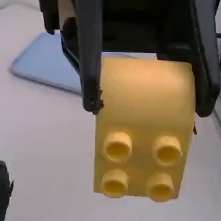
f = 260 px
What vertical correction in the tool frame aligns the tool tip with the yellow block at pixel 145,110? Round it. up by 3 cm
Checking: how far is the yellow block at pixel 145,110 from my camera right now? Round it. 8 cm
